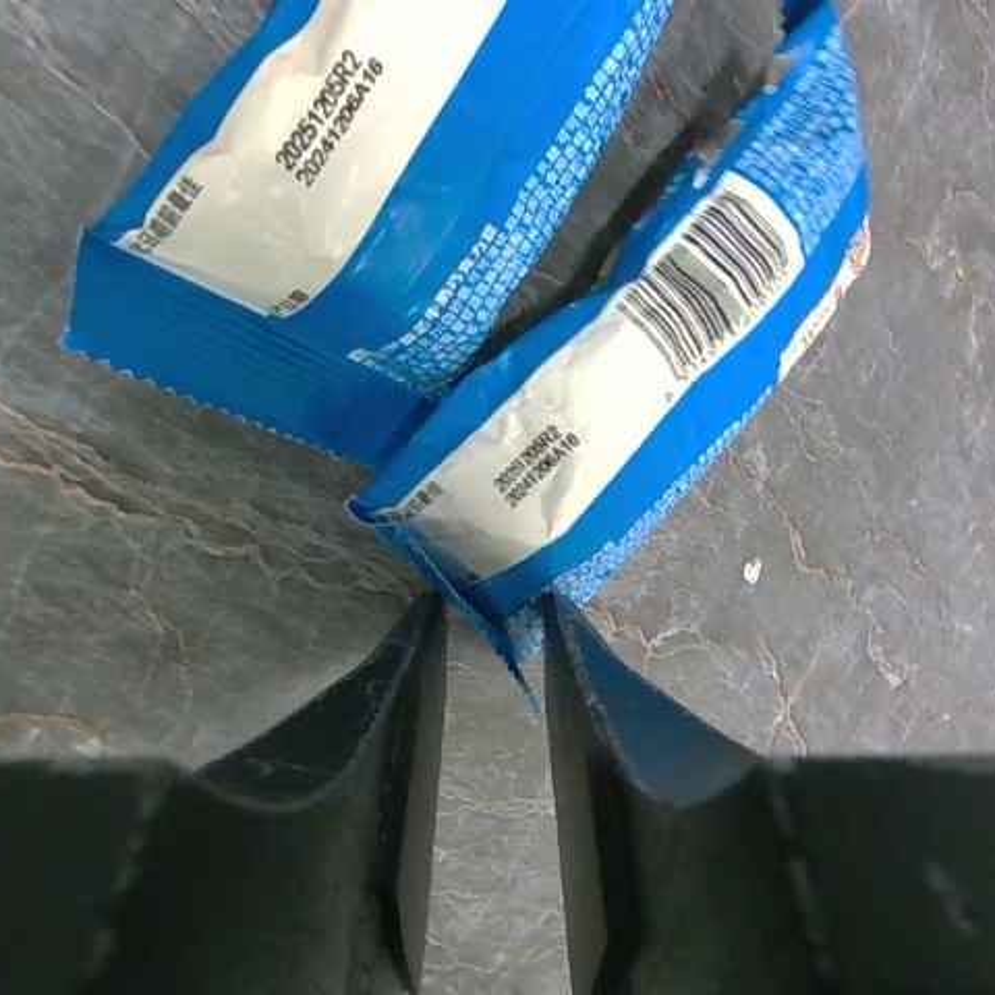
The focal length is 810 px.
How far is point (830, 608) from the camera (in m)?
0.234
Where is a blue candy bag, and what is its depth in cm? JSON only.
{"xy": [326, 237], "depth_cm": 9.9}
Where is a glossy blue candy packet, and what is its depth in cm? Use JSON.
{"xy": [571, 444], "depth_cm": 12.2}
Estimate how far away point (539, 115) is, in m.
0.107
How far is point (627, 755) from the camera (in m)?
0.077
